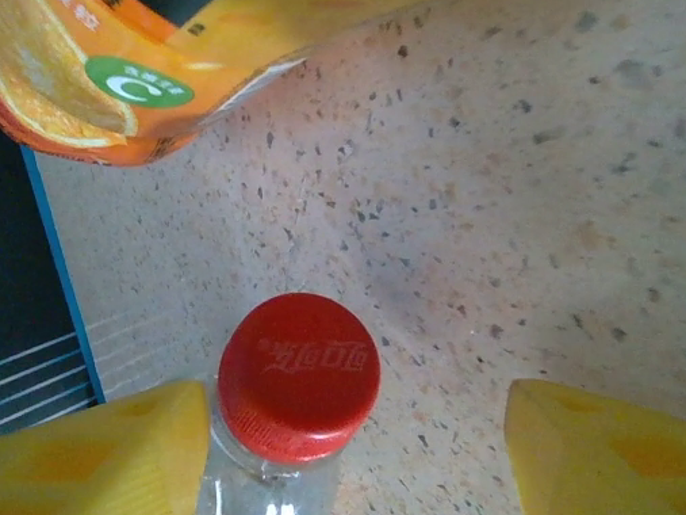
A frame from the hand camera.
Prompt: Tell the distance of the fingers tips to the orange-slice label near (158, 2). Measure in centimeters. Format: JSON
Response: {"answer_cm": 7.1}

